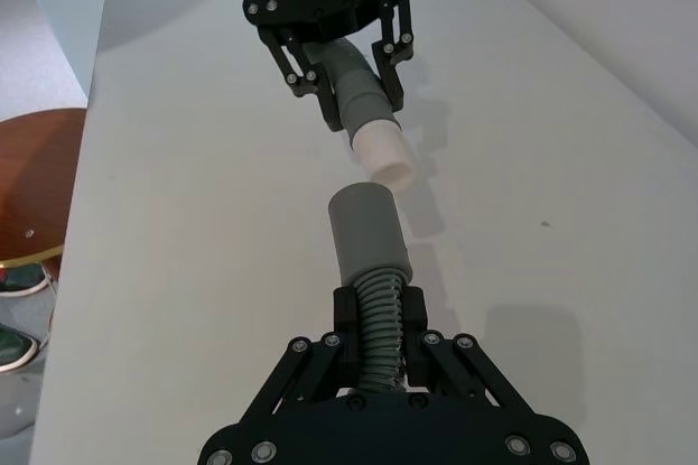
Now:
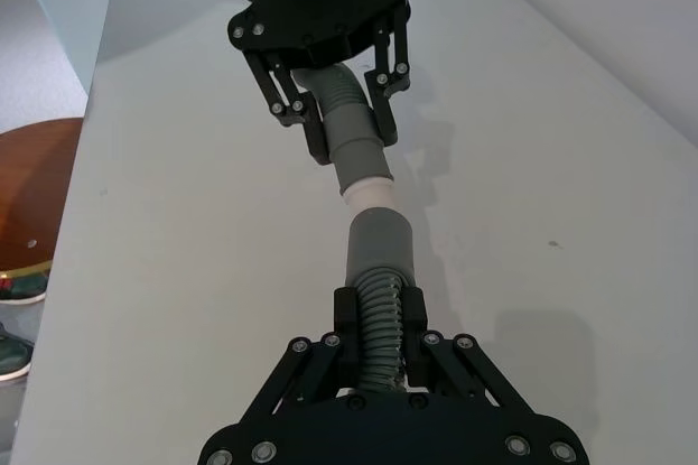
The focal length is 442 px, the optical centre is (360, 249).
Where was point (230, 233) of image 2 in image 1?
[236, 214]
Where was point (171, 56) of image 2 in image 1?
[172, 44]
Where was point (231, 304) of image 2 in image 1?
[240, 280]
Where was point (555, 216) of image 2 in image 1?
[546, 197]
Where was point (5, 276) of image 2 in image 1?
[2, 266]
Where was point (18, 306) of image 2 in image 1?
[13, 298]
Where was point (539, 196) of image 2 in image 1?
[531, 178]
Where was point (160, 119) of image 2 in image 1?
[164, 105]
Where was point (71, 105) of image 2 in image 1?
[60, 96]
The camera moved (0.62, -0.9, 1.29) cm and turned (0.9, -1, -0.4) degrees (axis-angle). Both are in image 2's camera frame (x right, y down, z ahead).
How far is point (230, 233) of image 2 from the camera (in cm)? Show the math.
In image 1: (236, 214)
Lens distortion: small
Without the rotation = (236, 214) rotated by (-0.9, 1, 0.4) degrees = (245, 220)
Shift in x = 245 - 230 = 15 px
Pixels from centre = 245 - 360 = -115 px
Depth = (focal length · move right - pixels from centre · move ahead) / shift = (442 · 0.62 - (-115) · 1.29) / 15 = (274.04 - (-148.35)) / 15 = 422.39 / 15 = 28.2 cm
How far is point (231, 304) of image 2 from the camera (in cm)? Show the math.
In image 1: (240, 280)
Lens distortion: small
Without the rotation = (240, 280) rotated by (-0.9, 1, 0.4) degrees = (248, 286)
Shift in y = 286 - 304 = -18 px
Pixels from centre = 286 - 249 = 37 px
Depth = (focal length · move down - pixels from centre · move ahead) / shift = (442 · (-0.9) - 37 · 1.29) / (-18) = (-397.8 - 47.73) / (-18) = -445.53 / (-18) = 24.8 cm
